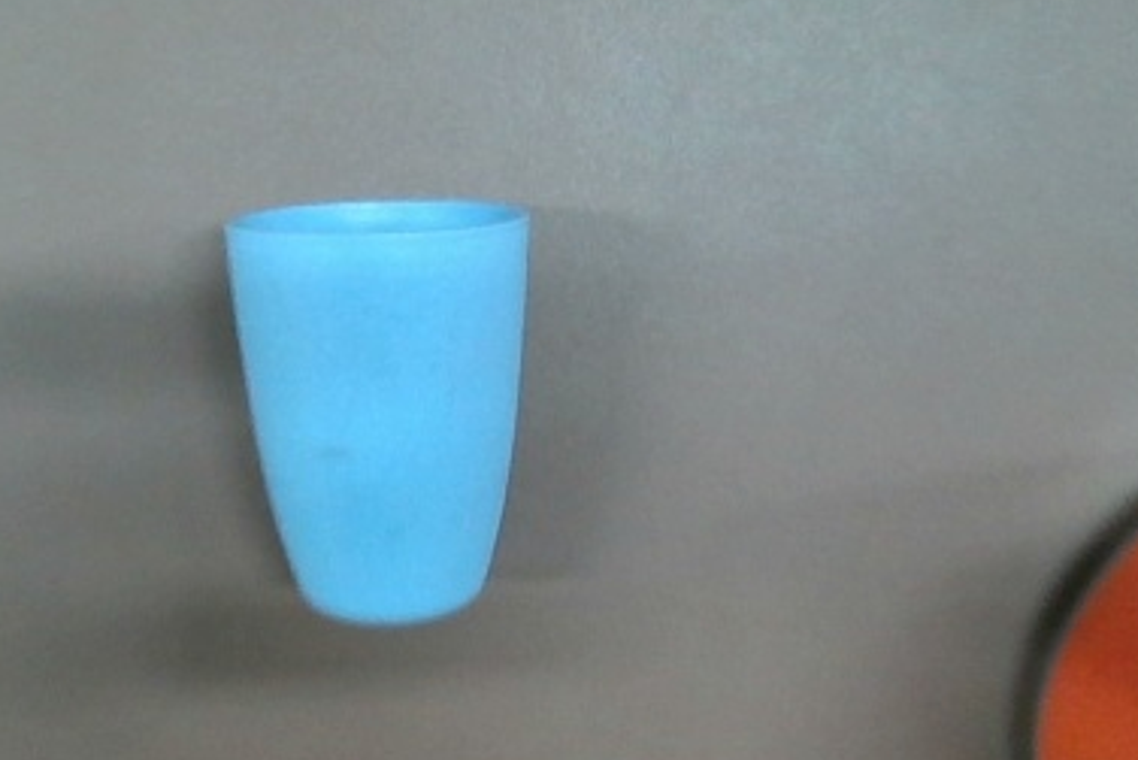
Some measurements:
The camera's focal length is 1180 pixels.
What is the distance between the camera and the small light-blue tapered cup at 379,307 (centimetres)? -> Depth: 26.6 centimetres.
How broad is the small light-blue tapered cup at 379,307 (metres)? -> Looks like 0.066 metres.
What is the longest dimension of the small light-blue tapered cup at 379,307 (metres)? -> I make the small light-blue tapered cup at 379,307 about 0.116 metres.
